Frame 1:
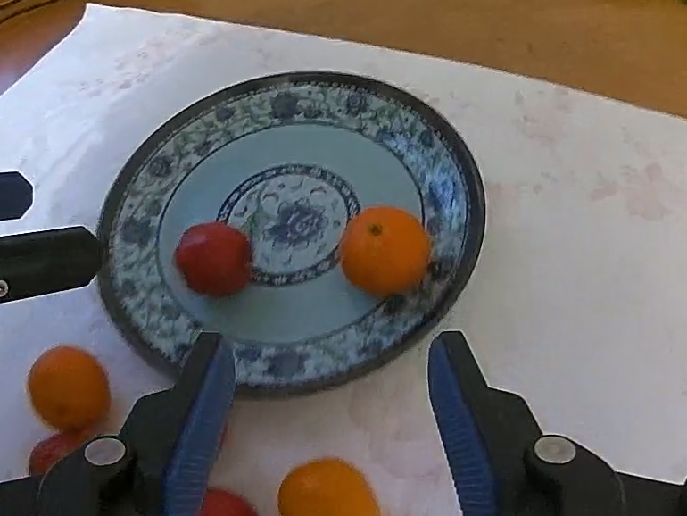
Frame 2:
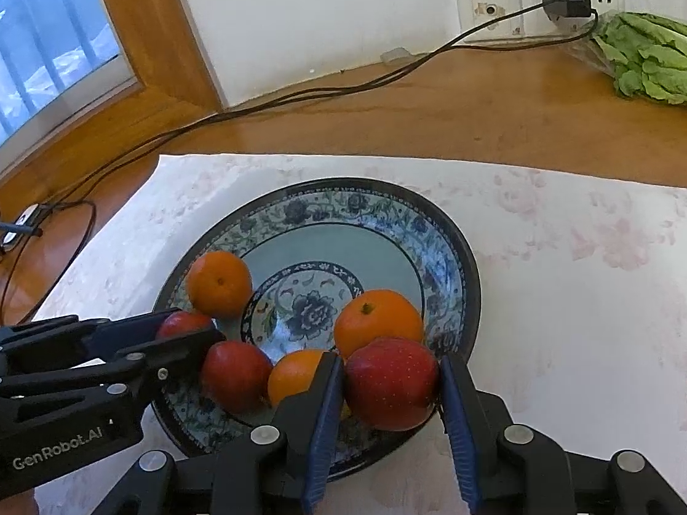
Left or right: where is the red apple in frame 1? left
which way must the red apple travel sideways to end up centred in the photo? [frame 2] right
